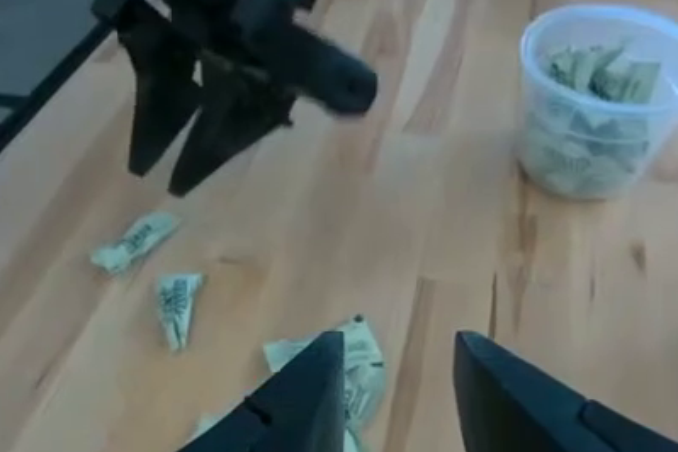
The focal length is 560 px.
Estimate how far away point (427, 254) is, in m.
0.34
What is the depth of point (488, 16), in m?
0.50
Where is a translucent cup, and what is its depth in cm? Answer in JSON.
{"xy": [583, 165], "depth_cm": 31.8}
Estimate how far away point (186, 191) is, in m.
0.31
